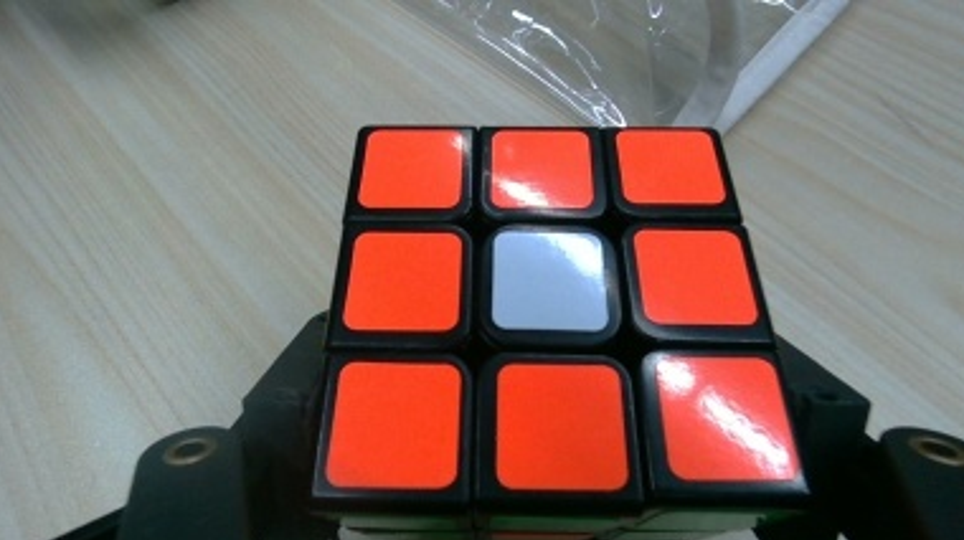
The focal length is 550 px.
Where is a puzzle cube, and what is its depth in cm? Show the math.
Pixel: (551, 310)
Edge pixels: (328, 340), (772, 340)
Size in pixels = 772 - 328 = 444 px
True size ≈ 5.2 cm
Depth = focal length · true size / size in pixels = 550 · 5.2 / 444 = 6.4 cm
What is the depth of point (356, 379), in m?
0.063
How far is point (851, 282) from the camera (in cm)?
14.6
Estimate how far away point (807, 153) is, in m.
0.167
